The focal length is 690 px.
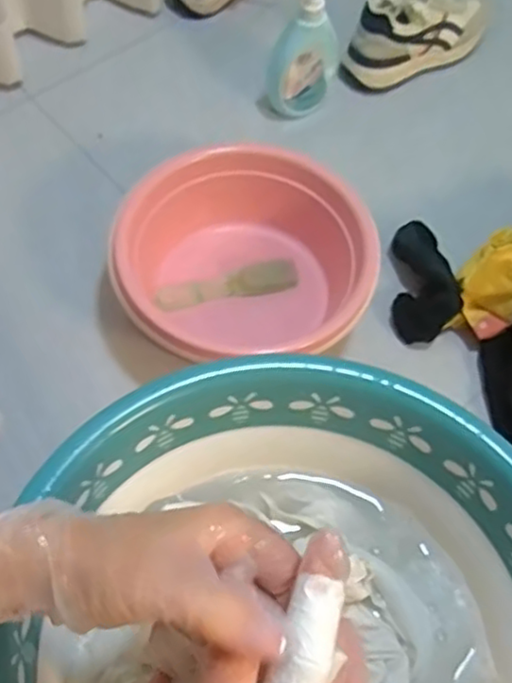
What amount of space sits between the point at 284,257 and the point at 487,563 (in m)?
0.531

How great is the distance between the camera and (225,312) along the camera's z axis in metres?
0.930

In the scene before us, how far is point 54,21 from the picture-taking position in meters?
1.162

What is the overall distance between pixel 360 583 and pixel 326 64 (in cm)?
84.7

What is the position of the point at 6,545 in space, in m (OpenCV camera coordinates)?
(-0.100, 0.082, 0.261)

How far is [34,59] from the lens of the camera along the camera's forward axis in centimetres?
116.1

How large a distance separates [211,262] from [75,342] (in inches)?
8.28

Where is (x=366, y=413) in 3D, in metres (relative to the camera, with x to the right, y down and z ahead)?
(0.076, 0.053, 0.484)

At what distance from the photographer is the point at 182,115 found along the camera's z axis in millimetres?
1145

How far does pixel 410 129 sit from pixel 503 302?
1.270 feet

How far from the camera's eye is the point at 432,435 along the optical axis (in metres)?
0.473

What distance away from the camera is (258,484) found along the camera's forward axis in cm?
52.0

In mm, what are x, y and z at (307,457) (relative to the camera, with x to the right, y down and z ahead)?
(39, 94, 536)

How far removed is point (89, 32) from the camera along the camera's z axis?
1192mm

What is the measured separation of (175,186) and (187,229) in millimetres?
57

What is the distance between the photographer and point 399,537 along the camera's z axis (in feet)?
1.684

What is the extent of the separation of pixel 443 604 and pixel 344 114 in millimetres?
866

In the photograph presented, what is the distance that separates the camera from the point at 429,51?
1198 millimetres
